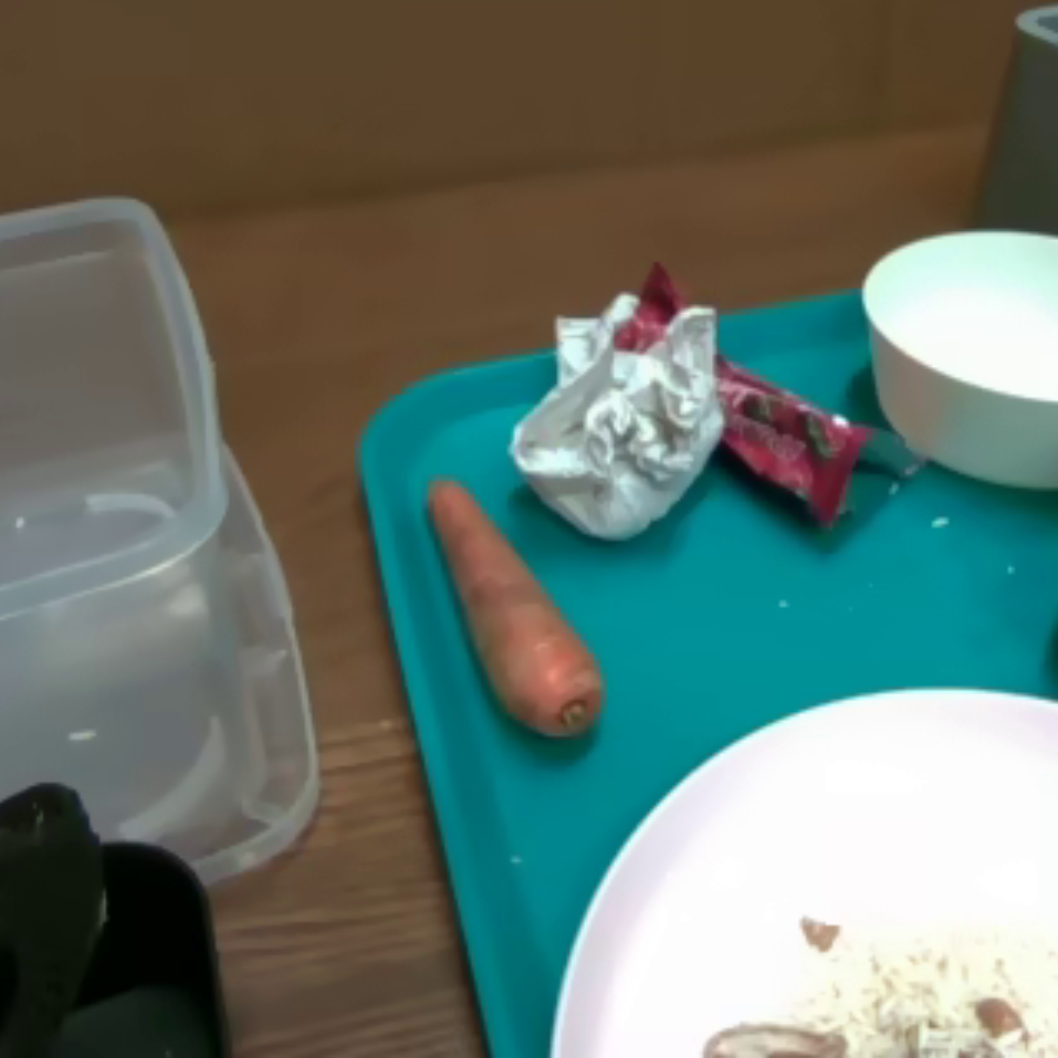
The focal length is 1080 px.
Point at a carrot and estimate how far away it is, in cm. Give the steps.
Location: (535, 661)
Edge pixels: (470, 634), (540, 583)
Size in pixels = sqrt((540 - 470)^2 + (634 - 583)^2) = 87 px
Actual size ≈ 2.4 cm
Distance from the camera = focal length * actual size / size in pixels = 1080 * 2.4 / 87 = 29.8 cm
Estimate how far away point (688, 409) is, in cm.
34.8
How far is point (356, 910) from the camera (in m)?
0.260
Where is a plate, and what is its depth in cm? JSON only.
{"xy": [913, 810], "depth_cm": 26.5}
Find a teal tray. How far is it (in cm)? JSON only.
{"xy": [751, 621], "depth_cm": 33.0}
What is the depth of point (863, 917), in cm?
24.9
